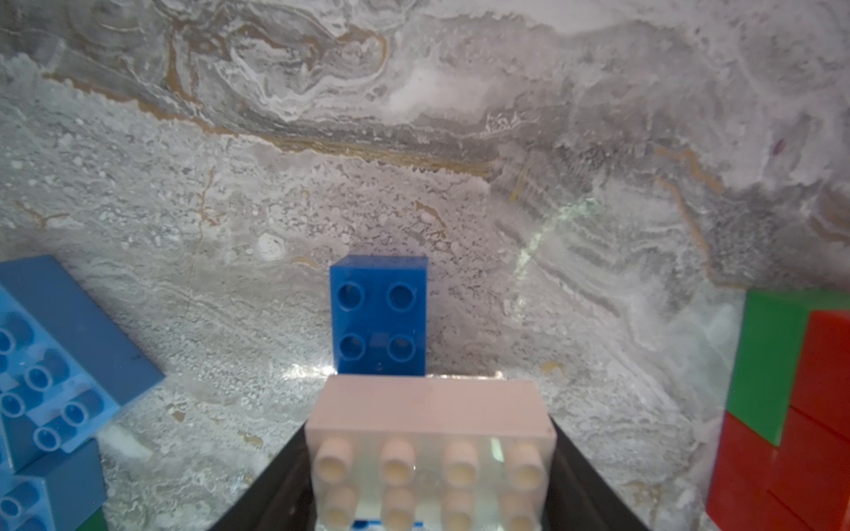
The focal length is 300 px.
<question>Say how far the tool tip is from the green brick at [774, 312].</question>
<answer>13 centimetres</answer>
